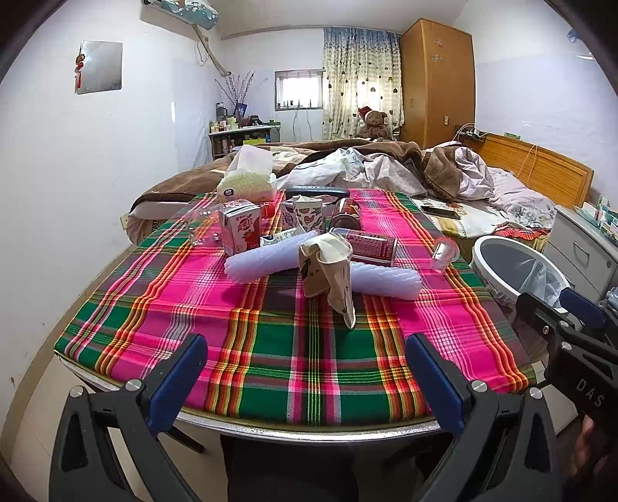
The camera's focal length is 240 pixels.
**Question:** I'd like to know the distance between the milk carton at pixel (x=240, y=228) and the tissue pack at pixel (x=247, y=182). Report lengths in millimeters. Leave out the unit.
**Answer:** 251

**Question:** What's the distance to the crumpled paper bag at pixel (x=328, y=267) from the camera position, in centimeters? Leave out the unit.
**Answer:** 18.4

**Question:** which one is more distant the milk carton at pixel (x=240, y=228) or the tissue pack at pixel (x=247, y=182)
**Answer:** tissue pack

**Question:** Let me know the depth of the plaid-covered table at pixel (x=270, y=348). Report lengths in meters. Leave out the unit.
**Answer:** 0.205

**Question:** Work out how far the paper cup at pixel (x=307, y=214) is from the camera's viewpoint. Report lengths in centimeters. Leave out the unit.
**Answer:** 28.9

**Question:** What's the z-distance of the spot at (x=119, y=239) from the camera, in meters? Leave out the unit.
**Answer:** 1.176

